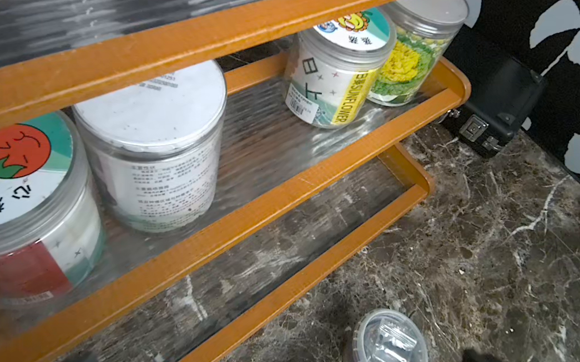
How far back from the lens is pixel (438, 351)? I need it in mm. 431 mm
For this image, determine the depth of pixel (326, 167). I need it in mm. 327 mm
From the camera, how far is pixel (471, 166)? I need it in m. 0.601 m
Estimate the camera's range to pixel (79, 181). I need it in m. 0.190 m
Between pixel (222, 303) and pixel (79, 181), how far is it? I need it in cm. 24.8 cm
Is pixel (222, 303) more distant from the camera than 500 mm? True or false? false
